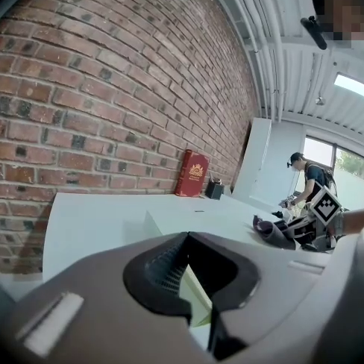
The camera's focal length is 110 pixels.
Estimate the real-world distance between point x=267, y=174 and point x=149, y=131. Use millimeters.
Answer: 2811 millimeters
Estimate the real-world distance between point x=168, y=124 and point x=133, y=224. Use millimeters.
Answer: 445 millimeters
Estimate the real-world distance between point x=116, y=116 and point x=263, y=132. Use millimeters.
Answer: 1777 millimeters
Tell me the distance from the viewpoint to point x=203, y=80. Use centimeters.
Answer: 54 centimeters
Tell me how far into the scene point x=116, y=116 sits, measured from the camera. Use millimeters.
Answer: 329 millimeters
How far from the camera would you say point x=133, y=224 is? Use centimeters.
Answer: 30 centimeters
